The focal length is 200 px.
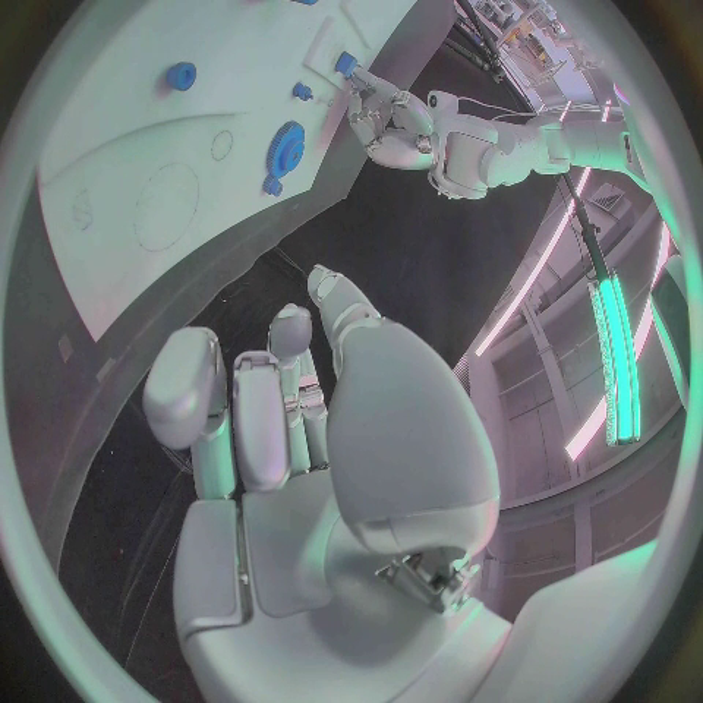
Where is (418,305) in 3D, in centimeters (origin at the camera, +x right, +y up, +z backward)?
(41.2, 20.0, -104.4)

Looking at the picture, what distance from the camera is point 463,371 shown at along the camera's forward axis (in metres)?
1.796

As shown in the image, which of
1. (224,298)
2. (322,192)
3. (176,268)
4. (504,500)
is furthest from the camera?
(504,500)

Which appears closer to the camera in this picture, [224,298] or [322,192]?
[322,192]

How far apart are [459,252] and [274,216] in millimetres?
889

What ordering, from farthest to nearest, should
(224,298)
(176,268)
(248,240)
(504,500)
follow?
(504,500)
(224,298)
(248,240)
(176,268)

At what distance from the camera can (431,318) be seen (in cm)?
107.2

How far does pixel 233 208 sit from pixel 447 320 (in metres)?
1.139

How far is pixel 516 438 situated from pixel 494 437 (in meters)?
0.544

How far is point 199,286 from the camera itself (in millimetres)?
223

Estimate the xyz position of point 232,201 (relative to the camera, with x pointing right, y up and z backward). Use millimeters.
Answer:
(-127, 135, -180)

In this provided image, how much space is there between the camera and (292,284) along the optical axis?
850 millimetres

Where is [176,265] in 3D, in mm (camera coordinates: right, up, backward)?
(-184, 75, -165)

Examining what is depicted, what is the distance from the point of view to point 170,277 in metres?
0.164

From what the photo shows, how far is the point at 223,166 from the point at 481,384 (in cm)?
249.8

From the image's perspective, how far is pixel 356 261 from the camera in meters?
0.940

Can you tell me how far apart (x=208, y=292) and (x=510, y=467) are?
2.832 m

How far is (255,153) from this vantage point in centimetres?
16.1

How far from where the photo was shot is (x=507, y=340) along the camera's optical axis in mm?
2253

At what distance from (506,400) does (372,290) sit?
7.986 ft

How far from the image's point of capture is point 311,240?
913 mm

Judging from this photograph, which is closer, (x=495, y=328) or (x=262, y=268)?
(x=262, y=268)

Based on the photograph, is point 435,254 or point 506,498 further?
point 506,498
